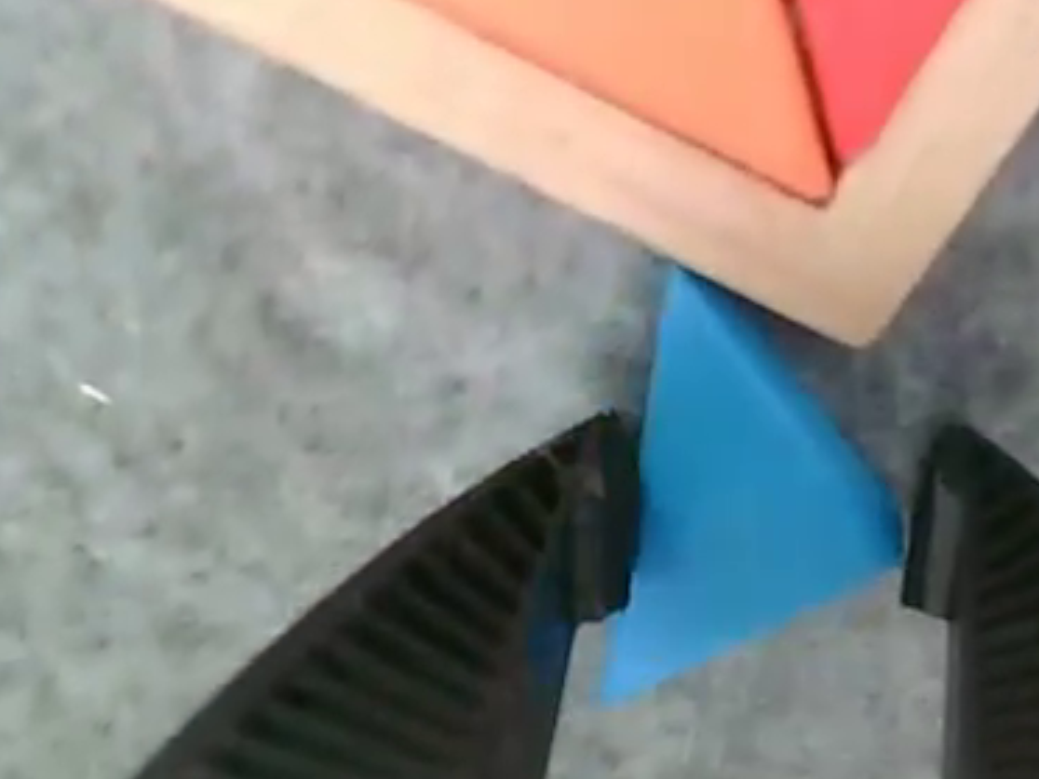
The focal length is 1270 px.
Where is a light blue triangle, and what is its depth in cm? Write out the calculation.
Pixel: (749, 526)
Opposite edges: (642, 486), (899, 527)
Apparent span = √((899 - 642)² + (527 - 486)²) = 260 px
Real span ≈ 2.2 cm
Distance = focal length × real span / apparent span = 1270 × 2.2 / 260 = 10.7 cm
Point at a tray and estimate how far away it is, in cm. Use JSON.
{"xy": [515, 124], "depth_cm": 9.7}
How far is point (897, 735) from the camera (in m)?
0.134
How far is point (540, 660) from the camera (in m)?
0.099
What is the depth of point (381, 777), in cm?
8.2
